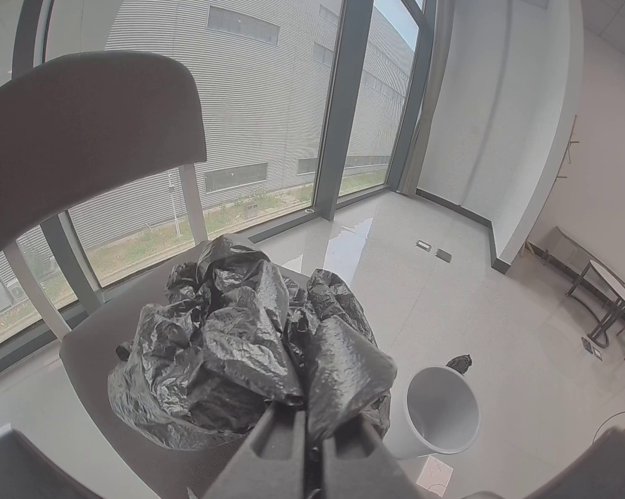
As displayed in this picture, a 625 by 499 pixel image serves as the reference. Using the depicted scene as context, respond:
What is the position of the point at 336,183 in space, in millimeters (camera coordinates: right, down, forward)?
(171, -463, 1502)

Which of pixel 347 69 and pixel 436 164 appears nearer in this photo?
pixel 347 69

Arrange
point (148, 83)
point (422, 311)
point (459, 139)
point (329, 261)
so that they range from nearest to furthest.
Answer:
point (148, 83)
point (422, 311)
point (329, 261)
point (459, 139)

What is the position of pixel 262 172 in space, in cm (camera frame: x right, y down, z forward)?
(-27.5, -43.6, 117.2)

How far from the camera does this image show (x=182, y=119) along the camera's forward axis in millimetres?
310

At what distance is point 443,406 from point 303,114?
1503mm

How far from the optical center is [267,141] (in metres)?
1.091

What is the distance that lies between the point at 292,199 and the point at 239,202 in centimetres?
43.7

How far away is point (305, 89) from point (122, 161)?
1.197 m

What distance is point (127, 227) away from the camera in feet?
2.348

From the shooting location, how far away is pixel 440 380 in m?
0.491

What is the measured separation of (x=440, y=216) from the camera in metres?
2.192

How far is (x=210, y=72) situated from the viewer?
0.687 m

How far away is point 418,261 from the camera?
1347 mm

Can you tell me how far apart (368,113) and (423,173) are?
132.7 centimetres

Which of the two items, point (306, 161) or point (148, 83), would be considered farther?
point (306, 161)

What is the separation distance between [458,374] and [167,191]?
120.6 centimetres

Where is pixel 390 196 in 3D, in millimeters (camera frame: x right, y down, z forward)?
(916, -621, 2451)

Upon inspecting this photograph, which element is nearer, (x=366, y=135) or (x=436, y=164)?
(x=366, y=135)

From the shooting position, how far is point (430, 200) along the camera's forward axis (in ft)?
8.690

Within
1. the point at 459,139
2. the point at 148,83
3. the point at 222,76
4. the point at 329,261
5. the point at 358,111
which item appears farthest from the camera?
the point at 459,139

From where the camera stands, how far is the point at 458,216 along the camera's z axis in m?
2.353

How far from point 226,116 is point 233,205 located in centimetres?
45.1
